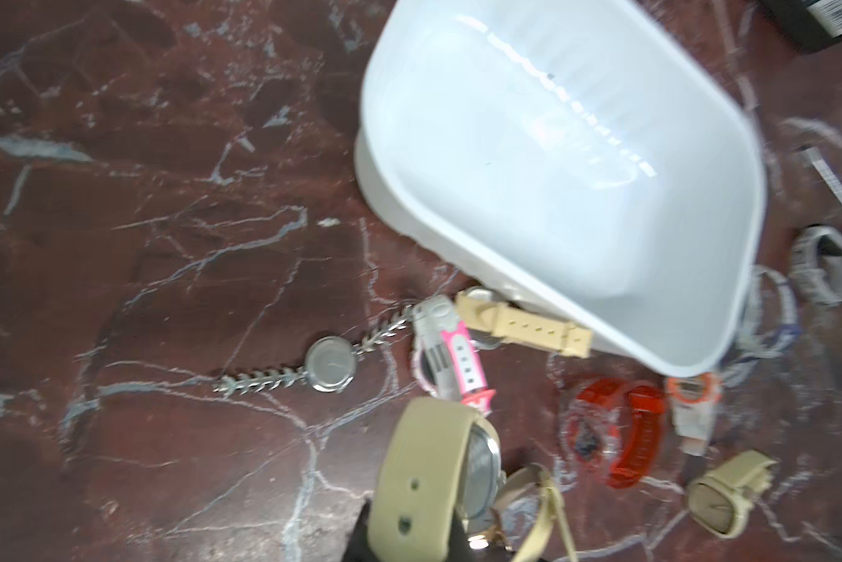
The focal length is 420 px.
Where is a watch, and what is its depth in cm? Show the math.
Location: (722, 496)
Edge pixels: (704, 527), (749, 450)
Span in pixels = sqrt((749 - 704)^2 + (527 - 450)^2) = 89 px
Actual span ≈ 6.4 cm
Depth = focal length * actual span / span in pixels = 420 * 6.4 / 89 = 30.2 cm
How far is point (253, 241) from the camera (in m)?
0.212
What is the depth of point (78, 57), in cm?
19.0
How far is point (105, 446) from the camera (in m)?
0.184
